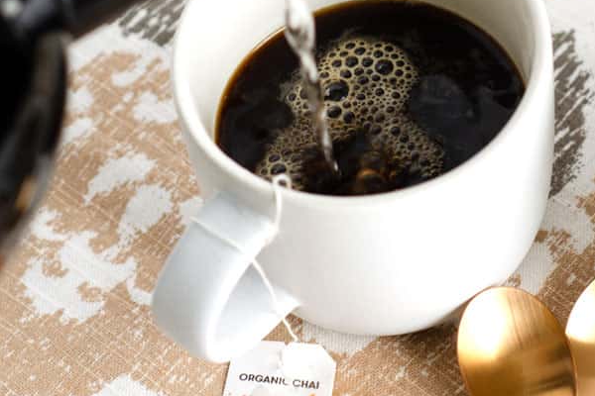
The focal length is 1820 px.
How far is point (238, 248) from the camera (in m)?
0.409
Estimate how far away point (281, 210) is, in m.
0.407
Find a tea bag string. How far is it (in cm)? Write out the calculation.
Location: (264, 243)
Endpoints: (273, 176), (294, 341)
Size in the image = sqrt((294 - 273)^2 + (341 - 176)^2) = 166 px
Actual size ≈ 3.9 cm
Depth = focal length * actual size / size in the image = 1820 * 3.9 / 166 = 42.8 cm
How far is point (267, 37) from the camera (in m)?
0.474
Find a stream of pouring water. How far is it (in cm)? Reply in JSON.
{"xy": [296, 21], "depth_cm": 41.5}
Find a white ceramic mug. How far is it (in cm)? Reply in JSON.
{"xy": [378, 230], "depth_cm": 40.8}
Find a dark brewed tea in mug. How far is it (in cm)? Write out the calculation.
Location: (372, 99)
Endpoints: (215, 128), (517, 70)
Size in the image = sqrt((517 - 215)^2 + (128 - 70)^2) = 308 px
Actual size ≈ 7.7 cm
Depth = focal length * actual size / size in the image = 1820 * 7.7 / 308 = 45.5 cm
